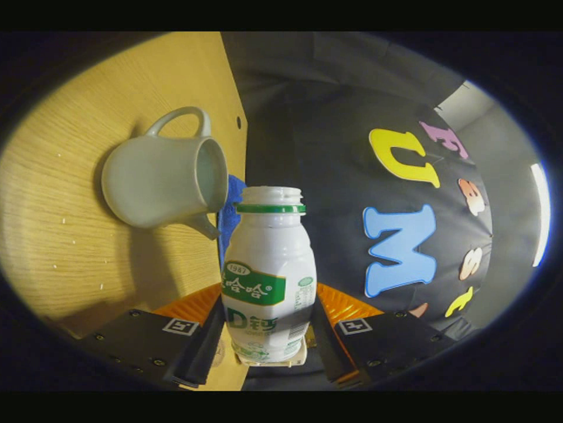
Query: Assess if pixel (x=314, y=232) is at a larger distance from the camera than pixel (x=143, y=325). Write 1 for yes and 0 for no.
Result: 1
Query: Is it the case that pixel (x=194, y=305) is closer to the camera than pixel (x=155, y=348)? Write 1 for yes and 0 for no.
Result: 0
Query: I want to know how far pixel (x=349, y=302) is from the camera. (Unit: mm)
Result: 104
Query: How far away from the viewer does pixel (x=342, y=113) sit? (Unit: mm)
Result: 686
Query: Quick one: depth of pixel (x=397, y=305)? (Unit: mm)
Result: 494
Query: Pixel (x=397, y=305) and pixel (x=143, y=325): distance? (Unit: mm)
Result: 704
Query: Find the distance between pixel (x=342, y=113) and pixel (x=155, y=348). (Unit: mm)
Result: 885
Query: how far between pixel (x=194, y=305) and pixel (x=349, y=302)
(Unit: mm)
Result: 95
